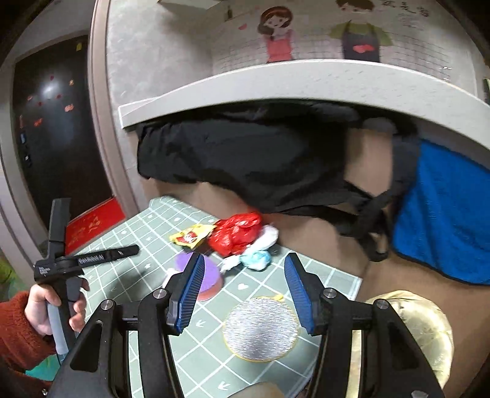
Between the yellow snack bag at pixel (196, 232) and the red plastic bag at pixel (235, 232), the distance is 3 inches.
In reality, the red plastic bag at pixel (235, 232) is 3 inches wide.
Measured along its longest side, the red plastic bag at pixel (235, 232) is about 4 inches.
